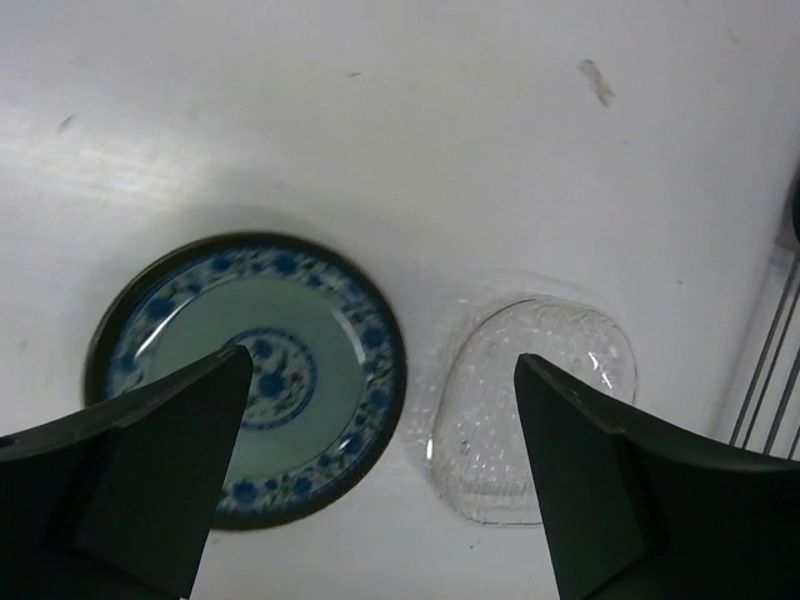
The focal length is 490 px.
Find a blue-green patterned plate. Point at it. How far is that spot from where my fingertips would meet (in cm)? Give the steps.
Where the fingertips would meet: pixel (380, 359), depth ≈ 14.9 cm
Blue-green patterned plate: pixel (318, 328), depth ≈ 25.3 cm
Forward = object depth - fingertip depth = 25.3 - 14.9 = 10.4 cm
Right of the fingertips ≈ -3.6 cm
Down from the fingertips ≈ -0.5 cm
Distance = √(forward² + right² + down²) = √(10.4² + (-3.6)² + (-0.5)²) = 11.0 cm
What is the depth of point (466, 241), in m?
0.278
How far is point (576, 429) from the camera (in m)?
0.097
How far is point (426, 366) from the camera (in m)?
0.282
